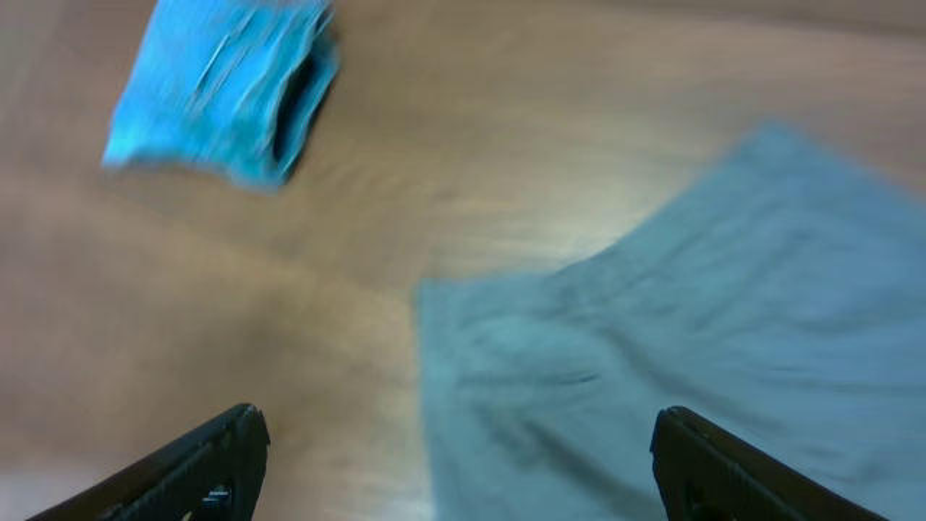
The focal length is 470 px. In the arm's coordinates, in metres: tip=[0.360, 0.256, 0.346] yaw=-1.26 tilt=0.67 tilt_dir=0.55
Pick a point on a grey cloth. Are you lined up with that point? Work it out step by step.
Grey cloth: at (744, 316)
Spot straight below the gripper: (532, 378)
Offset right in the picture ≈ 0.184 m
Offset up in the picture ≈ 0.053 m
Picture right, in the arm's axes = (cos(yaw), sin(yaw)) = (cos(-1.26), sin(-1.26)) = (0.306, -0.952)
Picture up, in the arm's axes = (-sin(yaw), cos(yaw)) = (0.952, 0.306)
Move = offset right × picture right + offset up × picture up = 0.184 × (0.306, -0.952) + 0.053 × (0.952, 0.306) = (0.107, -0.159) m
Goal = tip + move = (0.360, 0.256) + (0.107, -0.159) = (0.467, 0.097) m
Distance to move = √(0.107² + (-0.159)²) = 0.192 m
Lined up (within 0.02 m)? 0.192 ≥ 0.02, so no
